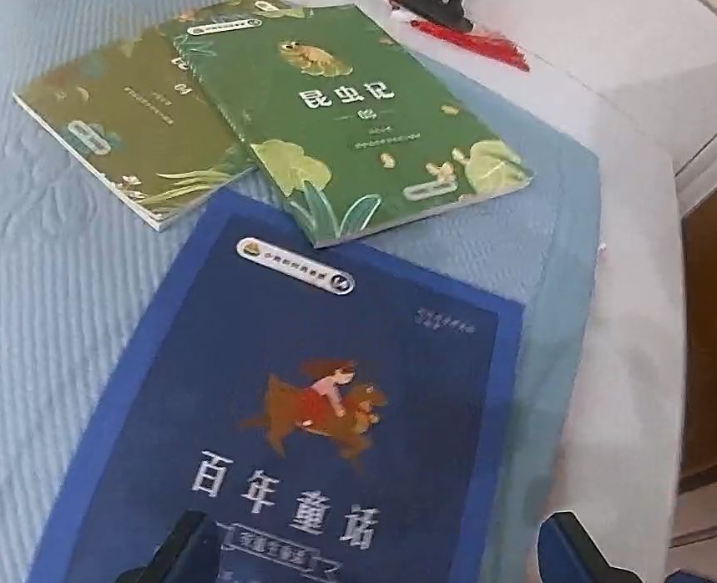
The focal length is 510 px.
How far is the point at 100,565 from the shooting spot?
0.479ft

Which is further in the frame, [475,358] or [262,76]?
[262,76]

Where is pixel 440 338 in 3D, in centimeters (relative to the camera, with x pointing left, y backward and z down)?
(-3.8, -23.6, 2.2)

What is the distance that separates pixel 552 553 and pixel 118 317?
187 mm

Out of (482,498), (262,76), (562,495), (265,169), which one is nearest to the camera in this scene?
(482,498)

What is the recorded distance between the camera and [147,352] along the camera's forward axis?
0.639 feet

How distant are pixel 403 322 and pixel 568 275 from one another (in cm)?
12.6

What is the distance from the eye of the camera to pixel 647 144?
0.475 m

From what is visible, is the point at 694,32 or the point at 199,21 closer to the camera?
the point at 199,21

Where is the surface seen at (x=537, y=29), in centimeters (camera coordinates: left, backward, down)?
(-18.3, -47.3, -28.6)

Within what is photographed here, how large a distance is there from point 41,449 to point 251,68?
0.251 m

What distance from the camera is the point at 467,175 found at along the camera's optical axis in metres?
0.304

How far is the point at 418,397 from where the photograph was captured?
0.710 ft

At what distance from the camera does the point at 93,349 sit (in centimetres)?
19.3

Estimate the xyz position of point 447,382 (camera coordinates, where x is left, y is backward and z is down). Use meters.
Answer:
(-0.040, -0.225, 0.040)

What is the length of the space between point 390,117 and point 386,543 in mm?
246

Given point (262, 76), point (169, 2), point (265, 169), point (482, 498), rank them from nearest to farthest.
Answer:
point (482, 498) → point (265, 169) → point (262, 76) → point (169, 2)

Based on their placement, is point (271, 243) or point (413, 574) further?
point (271, 243)

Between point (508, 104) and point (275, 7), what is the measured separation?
20.4 cm

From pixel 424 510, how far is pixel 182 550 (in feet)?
0.408

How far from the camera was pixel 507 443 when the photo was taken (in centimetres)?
22.3

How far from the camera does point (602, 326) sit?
29.8 cm

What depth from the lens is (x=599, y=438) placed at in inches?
9.96
